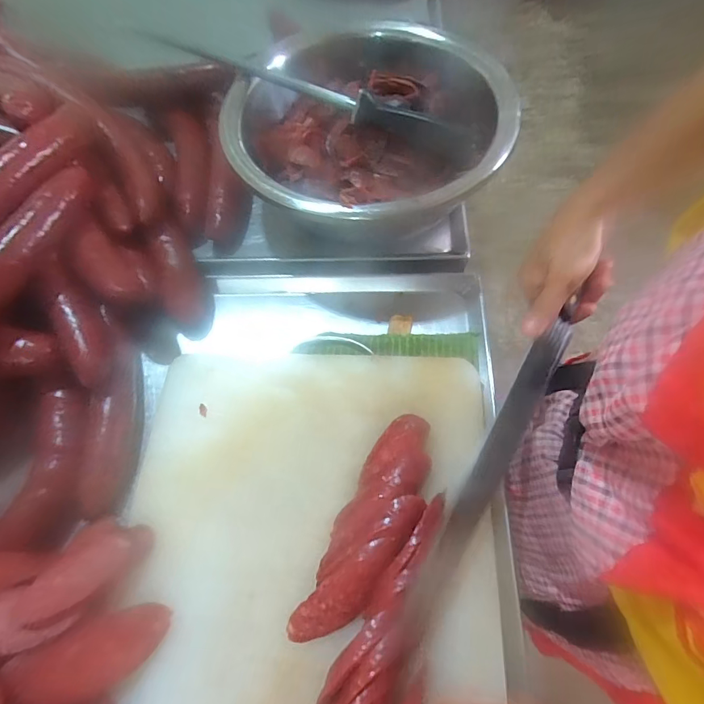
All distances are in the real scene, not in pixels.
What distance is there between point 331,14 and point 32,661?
108.0 cm

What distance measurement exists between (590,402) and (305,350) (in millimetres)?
266

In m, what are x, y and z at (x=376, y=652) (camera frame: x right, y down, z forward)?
(0.017, 0.192, 0.279)

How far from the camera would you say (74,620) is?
317 millimetres

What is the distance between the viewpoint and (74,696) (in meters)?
0.307

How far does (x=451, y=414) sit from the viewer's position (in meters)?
0.372

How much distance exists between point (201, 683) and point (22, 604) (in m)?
0.136

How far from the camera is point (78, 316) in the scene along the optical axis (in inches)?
15.54

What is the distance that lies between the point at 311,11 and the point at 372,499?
98.3 cm

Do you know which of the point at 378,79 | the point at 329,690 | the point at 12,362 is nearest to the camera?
the point at 329,690

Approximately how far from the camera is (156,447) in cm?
38.6

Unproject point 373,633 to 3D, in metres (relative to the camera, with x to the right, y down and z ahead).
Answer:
(0.015, 0.183, 0.283)

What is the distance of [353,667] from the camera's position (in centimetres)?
27.6

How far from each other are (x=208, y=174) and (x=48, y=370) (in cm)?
25.5

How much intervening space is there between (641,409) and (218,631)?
320mm

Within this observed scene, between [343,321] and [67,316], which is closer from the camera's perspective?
[67,316]

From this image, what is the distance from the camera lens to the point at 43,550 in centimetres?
34.9

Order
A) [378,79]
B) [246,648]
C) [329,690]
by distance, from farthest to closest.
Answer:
[378,79] > [246,648] > [329,690]

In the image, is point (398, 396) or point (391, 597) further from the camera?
point (398, 396)

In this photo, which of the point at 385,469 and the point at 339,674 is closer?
the point at 339,674

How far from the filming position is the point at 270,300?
470 millimetres

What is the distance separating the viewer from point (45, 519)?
1.179 ft

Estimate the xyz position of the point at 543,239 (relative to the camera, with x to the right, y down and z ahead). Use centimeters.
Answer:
(16.3, -9.5, 34.5)
